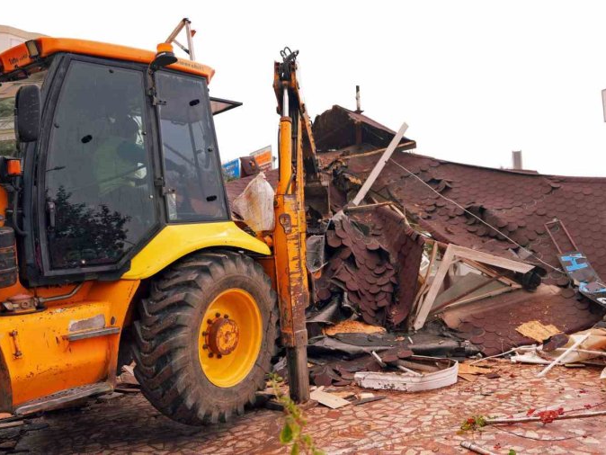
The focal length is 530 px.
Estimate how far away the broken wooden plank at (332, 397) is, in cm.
487.1
